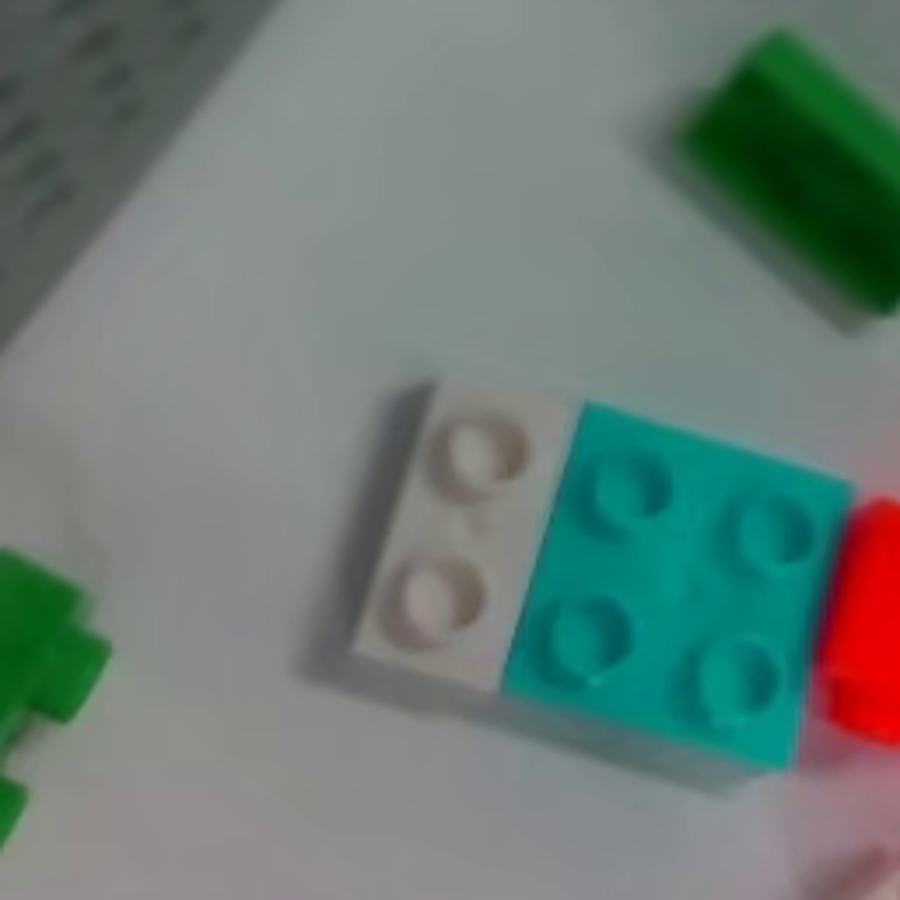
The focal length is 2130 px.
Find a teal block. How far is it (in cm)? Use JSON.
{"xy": [677, 600], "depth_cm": 22.5}
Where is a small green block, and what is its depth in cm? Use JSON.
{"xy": [15, 660], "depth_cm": 21.1}
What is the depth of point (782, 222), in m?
0.24
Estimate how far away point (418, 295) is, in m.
0.24
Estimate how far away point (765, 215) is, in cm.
24.1
